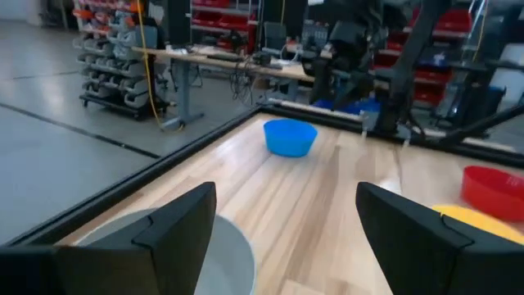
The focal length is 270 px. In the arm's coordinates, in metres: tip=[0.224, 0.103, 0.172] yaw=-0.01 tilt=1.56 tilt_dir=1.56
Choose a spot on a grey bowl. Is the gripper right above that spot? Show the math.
Grey bowl: pixel (214, 256)
Where the gripper would land: below the image
Error right in the image ≈ -0.049 m
Error up in the image ≈ 0.131 m
Image right, in the arm's axes = (cos(yaw), sin(yaw)) = (cos(-0.01), sin(-0.01)) = (1.000, -0.010)
Image up, in the arm's axes = (-sin(yaw), cos(yaw)) = (0.010, 1.000)
Move = error right × image right + error up × image up = -0.049 × (1.000, -0.010) + 0.131 × (0.010, 1.000) = (-0.048, 0.131) m
Target = tip + move = (0.224, 0.103) + (-0.048, 0.131) = (0.176, 0.234) m
Distance to move = √((-0.048)² + 0.131²) = 0.140 m
Lined up (within 0.02 m)? 0.140 ≥ 0.02, so no
